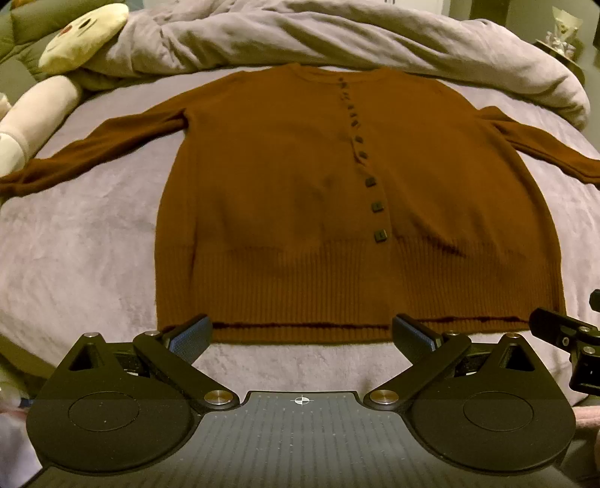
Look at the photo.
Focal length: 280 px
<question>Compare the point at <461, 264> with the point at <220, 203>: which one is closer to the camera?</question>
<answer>point at <461, 264></answer>
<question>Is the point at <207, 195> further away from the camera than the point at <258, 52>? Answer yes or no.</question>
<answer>no</answer>
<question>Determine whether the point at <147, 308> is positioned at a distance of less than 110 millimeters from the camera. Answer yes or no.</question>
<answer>no</answer>
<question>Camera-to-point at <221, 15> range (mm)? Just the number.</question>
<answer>490</answer>
